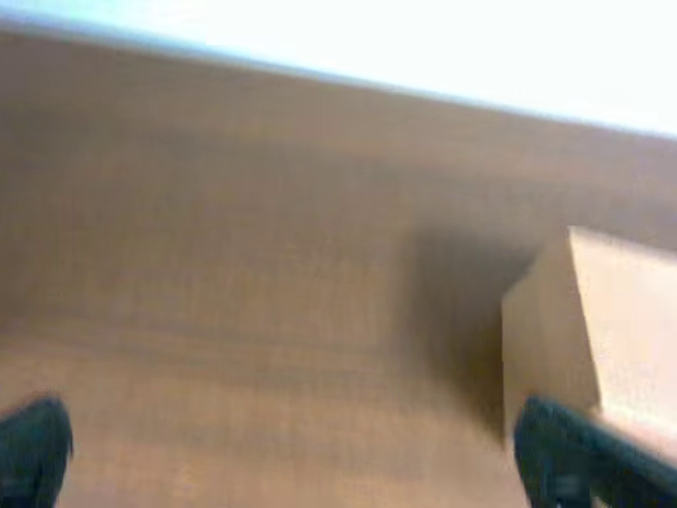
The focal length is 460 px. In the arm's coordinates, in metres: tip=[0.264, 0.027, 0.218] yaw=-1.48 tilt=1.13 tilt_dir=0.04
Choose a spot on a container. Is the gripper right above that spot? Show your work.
Container: pixel (655, 339)
Spot straight below the gripper: below the image
Error right in the image ≈ 0.238 m
Error up in the image ≈ 0.103 m
Image right, in the arm's axes = (cos(yaw), sin(yaw)) = (cos(-1.48), sin(-1.48)) = (0.091, -0.996)
Image up, in the arm's axes = (-sin(yaw), cos(yaw)) = (0.996, 0.091)
Move = error right · image right + error up · image up = 0.238 · (0.091, -0.996) + 0.103 · (0.996, 0.091) = (0.124, -0.228) m
New position = tip + move = (0.264, 0.027) + (0.124, -0.228) = (0.388, -0.201) m
Distance to move = √(0.124² + (-0.228)²) = 0.260 m
Lined up (within 0.02 m)? 0.260 ≥ 0.02, so no
